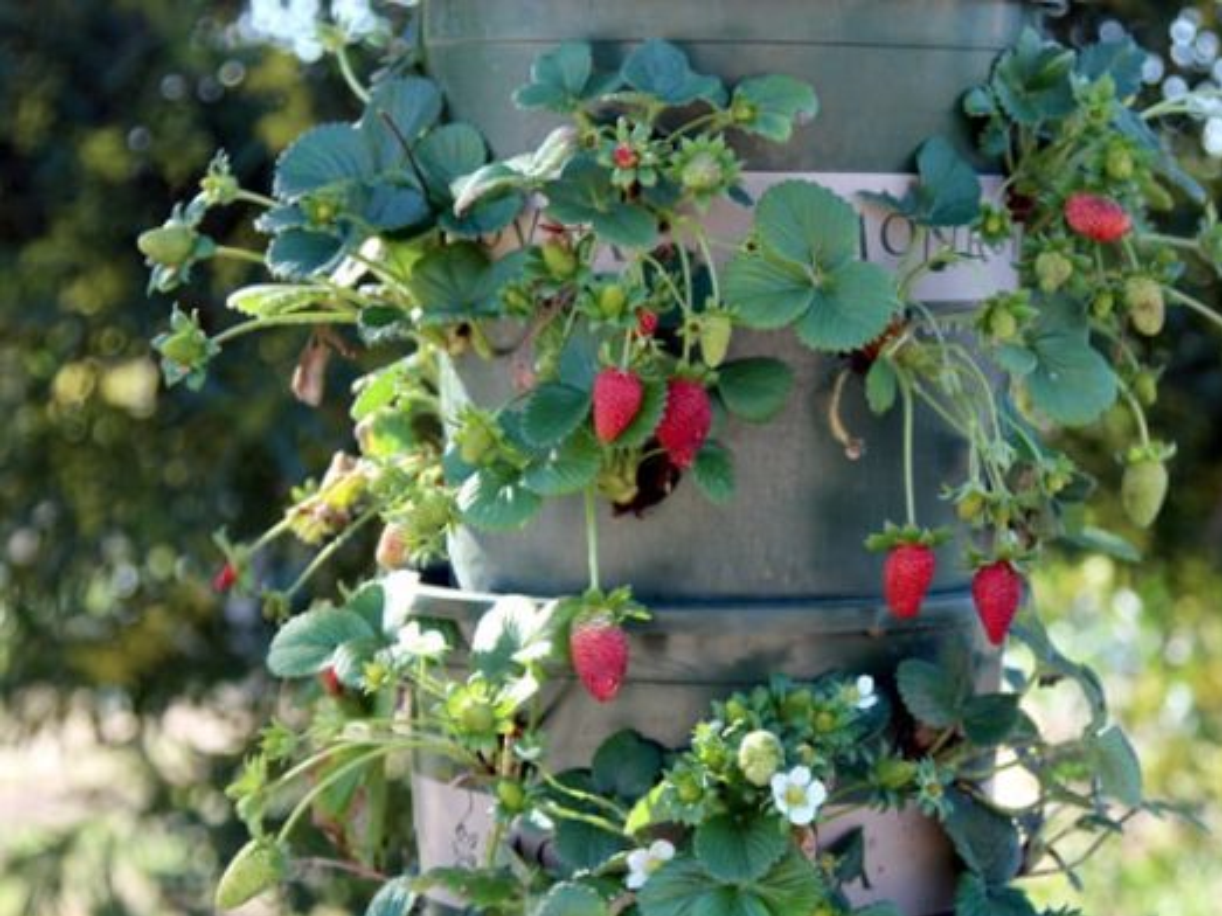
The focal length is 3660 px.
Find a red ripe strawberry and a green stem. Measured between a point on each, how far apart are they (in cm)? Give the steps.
Red ripe strawberry: pixel (685, 421), depth ≈ 144.2 cm
Green stem: pixel (283, 321), depth ≈ 157.2 cm
Offset across the image ≈ 17.9 cm
Depth offset = 157.2 − 144.2 = 13.0 cm
Distance = √(offset across the image² + depth offset²) = √(17.9² + 13.0²) = 22.1 cm
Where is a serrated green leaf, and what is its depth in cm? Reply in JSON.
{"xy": [316, 641], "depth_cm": 153.5}
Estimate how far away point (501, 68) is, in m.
1.517
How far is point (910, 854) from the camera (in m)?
1.542
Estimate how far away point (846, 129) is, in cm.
149.9
